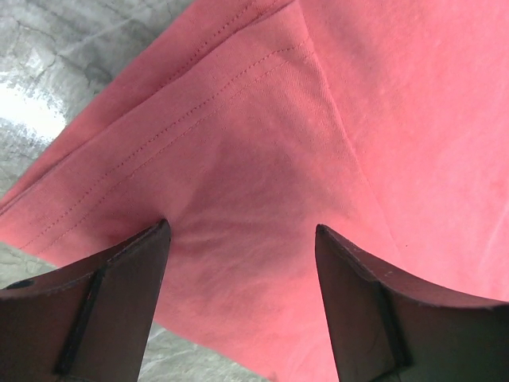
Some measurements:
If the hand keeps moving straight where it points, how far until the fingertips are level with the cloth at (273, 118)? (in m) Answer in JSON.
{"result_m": 0.036}
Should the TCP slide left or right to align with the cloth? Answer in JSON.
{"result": "right"}
